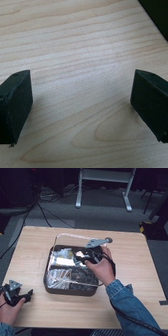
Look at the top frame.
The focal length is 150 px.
Prompt: How much distance separates the camera from the spot at pixel (146, 66), in centimetres? A rough figure will do. Write numbers in words.
Response: twelve centimetres

Prompt: The spot at pixel (124, 142) vs the table at (64, 45): is the first one farther from the camera? (yes/no)
Response: no

Prompt: Camera distance of the spot at pixel (131, 135), in centimetres? A rough figure will do. Write numbers in words.
Response: ten centimetres

Prompt: Relative to the camera, is the spot at pixel (27, 90) nearer than the spot at pixel (159, 21)? (yes/no)
Response: yes

